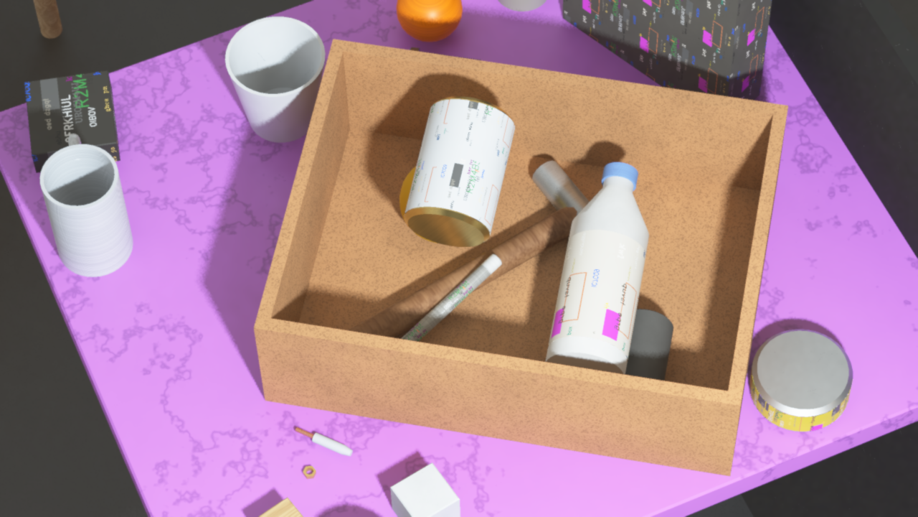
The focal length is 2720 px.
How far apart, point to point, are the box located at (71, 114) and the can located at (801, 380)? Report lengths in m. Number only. 0.70
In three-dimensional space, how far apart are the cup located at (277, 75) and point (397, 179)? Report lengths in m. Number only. 0.15
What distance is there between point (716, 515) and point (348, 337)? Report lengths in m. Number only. 1.06
